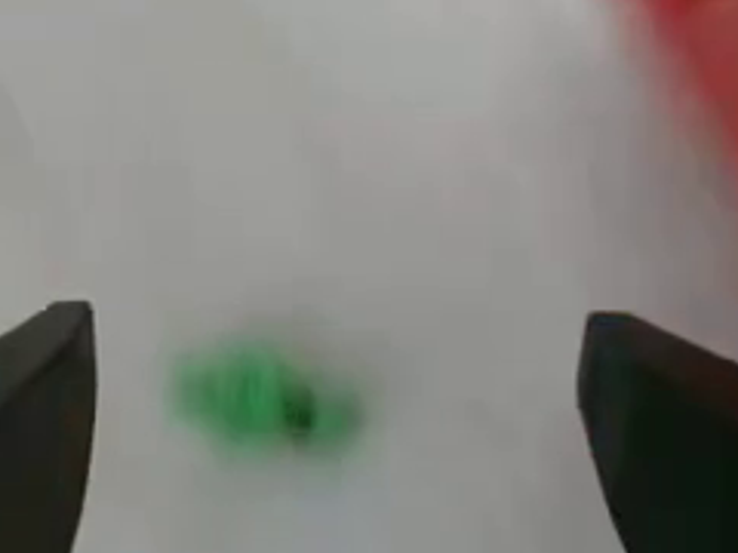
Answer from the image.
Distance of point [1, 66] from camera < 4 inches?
no
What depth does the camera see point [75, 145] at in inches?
8.5 inches
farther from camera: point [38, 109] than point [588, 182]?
yes
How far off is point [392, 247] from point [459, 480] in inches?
1.7 inches
